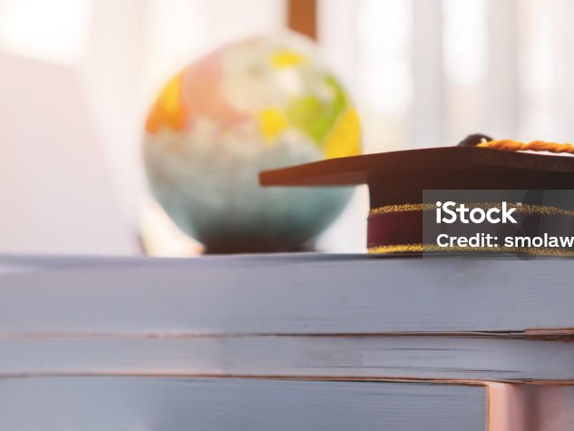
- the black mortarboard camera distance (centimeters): 35.1
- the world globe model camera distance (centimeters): 48.8
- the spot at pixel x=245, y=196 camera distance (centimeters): 49.0
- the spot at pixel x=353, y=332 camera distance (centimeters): 34.4
